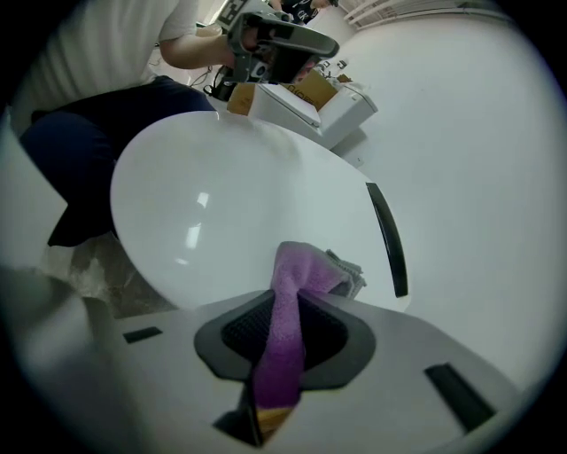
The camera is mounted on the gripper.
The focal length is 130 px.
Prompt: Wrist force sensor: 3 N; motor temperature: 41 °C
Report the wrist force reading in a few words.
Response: 3 N

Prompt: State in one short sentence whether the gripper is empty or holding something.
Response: The gripper is holding something.

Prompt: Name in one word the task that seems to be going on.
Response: Wiping

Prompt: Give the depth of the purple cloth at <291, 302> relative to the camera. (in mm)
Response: 100 mm.

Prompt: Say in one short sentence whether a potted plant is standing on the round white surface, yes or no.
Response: No, there is no potted plant on the round white surface.

